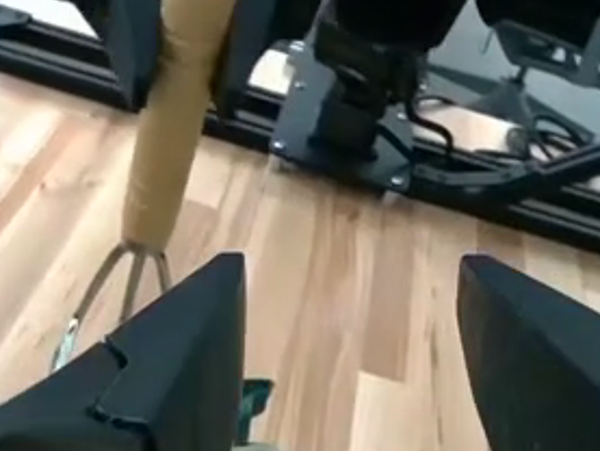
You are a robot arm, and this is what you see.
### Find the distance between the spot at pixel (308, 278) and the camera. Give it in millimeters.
539 millimeters

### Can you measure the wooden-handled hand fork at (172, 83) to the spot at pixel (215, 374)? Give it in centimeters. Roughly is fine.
10 centimeters

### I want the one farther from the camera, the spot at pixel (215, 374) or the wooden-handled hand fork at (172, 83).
the wooden-handled hand fork at (172, 83)

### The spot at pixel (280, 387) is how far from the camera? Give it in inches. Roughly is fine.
18 inches

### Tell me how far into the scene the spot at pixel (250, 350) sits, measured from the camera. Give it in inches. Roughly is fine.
19 inches

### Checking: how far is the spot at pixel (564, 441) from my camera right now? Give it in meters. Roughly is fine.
0.08 meters

